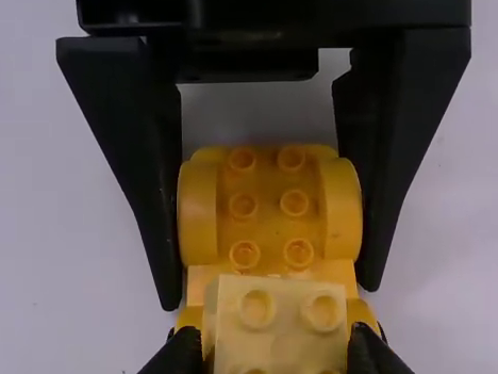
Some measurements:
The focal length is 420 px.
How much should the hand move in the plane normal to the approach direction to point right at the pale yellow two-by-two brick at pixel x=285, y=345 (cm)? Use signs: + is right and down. [0.2, -0.5]
